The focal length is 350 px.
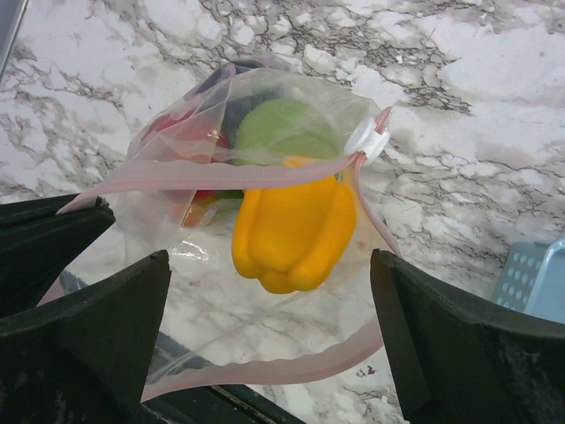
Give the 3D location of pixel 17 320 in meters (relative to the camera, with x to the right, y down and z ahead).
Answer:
(-0.062, 0.025, 0.080)

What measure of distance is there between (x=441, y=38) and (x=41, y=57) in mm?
486

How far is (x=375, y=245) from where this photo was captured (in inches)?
14.43

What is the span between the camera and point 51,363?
0.241 feet

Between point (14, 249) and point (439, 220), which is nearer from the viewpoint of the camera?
point (14, 249)

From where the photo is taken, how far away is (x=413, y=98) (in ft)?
1.158

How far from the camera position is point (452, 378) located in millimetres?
79

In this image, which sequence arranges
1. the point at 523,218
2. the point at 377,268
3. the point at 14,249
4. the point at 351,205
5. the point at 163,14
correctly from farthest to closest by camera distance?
1. the point at 163,14
2. the point at 523,218
3. the point at 351,205
4. the point at 377,268
5. the point at 14,249

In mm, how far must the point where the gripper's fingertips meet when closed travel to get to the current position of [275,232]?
63

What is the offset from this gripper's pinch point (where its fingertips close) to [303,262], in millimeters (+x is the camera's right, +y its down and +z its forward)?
(17, 9, 57)

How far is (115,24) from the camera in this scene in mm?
420

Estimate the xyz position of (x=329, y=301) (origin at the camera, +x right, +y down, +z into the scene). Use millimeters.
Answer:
(49, 95, 379)

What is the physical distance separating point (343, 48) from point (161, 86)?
21.5 centimetres

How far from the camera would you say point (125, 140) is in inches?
16.64

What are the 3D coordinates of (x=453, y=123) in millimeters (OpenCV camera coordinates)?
(169, -92, 346)

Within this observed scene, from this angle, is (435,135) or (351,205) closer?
(351,205)

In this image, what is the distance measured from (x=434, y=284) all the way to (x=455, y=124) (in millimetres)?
297

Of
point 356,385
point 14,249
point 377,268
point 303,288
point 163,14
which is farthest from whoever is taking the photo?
point 163,14

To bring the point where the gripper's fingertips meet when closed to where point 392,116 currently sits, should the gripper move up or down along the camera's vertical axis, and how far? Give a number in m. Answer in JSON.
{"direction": "up", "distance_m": 0.122}

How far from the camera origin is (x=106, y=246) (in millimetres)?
434

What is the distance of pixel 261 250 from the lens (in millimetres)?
209

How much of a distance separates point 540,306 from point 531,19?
10.88 inches

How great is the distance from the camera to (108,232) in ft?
1.419

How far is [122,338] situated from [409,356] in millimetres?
88

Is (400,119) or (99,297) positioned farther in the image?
(400,119)

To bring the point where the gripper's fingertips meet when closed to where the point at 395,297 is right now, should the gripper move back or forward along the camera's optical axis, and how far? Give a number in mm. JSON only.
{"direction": "back", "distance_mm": 29}

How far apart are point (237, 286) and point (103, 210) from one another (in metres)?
0.274
